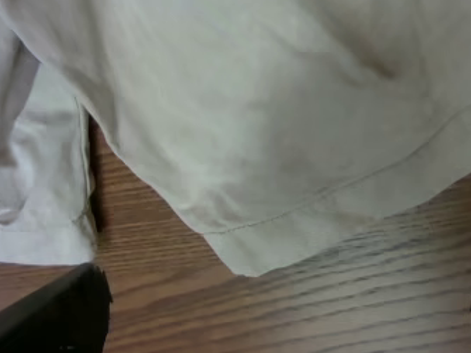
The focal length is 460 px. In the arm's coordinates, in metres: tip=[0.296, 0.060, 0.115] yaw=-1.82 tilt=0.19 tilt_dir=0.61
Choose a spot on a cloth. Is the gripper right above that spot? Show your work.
Cloth: at (319, 34)
Where the gripper would land: (330, 118)
Error right in the picture ≈ -0.006 m
Error up in the picture ≈ 0.039 m
Picture right, in the arm's axes = (cos(yaw), sin(yaw)) = (cos(-1.82), sin(-1.82)) = (-0.247, -0.969)
Picture up, in the arm's axes = (-sin(yaw), cos(yaw)) = (0.969, -0.247)
Move = error right × picture right + error up × picture up = -0.006 × (-0.247, -0.969) + 0.039 × (0.969, -0.247) = (0.039, -0.004) m
New position = tip + move = (0.296, 0.060) + (0.039, -0.004) = (0.335, 0.056) m
Length of the move = √(0.039² + (-0.004)²) = 0.039 m
Lined up (within 0.02 m)? 0.039 ≥ 0.02, so no
